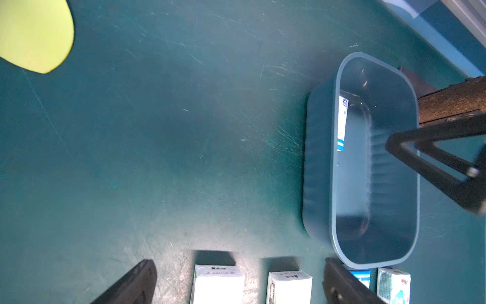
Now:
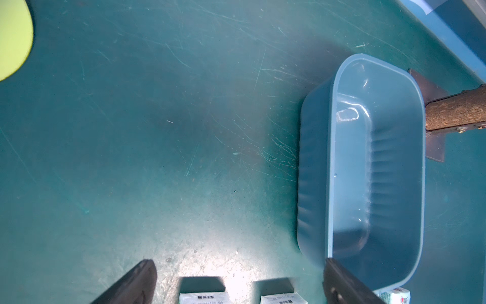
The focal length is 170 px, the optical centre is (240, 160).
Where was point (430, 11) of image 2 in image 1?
[416, 15]
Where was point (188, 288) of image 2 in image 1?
[202, 260]
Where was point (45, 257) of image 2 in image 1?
[79, 226]
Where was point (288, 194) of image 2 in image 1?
[291, 178]
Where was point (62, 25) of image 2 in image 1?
[97, 28]
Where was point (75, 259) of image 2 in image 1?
[104, 229]
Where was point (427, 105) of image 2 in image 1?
[418, 99]
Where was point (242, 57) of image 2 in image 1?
[247, 55]
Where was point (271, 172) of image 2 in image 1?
[276, 157]
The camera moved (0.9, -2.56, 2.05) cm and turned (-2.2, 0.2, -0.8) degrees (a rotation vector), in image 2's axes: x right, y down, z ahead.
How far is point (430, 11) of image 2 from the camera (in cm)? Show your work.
Same point in image 1: (416, 15)
Lens distortion: small, but non-square pixels can throw off triangulation
Estimated depth ≈ 32.5 cm
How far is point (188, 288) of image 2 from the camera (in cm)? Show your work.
Same point in image 1: (202, 260)
Lens distortion: small, but non-square pixels can throw off triangulation
Estimated depth ≈ 17.9 cm
